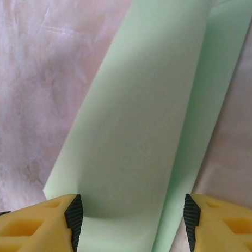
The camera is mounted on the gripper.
1. Please check if the fingers are aligned to the folded paper seen at (x=149, y=127) within 1.4 cm.
no
2. If the hand keeps moving straight where it points, how far until the fingertips are level with the folded paper seen at (x=149, y=127) (cm)?
about 1.4 cm
